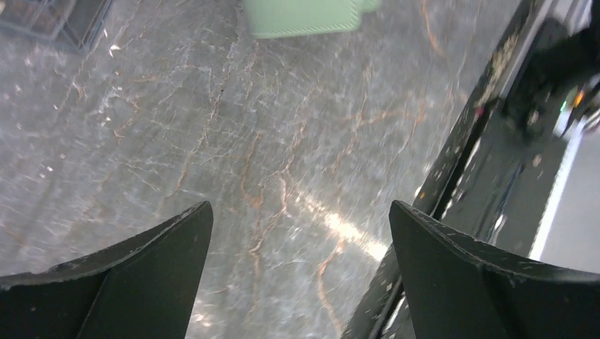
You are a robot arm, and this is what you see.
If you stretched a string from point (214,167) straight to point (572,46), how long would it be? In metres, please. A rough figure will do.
0.43 m.
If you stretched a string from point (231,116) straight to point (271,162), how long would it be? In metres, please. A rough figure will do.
0.06 m.
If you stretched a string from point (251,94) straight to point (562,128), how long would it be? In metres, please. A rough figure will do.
0.40 m.
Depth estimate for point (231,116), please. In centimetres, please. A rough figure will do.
30 cm.
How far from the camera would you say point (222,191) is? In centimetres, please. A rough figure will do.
28 cm.
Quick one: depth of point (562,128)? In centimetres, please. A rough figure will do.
40 cm.
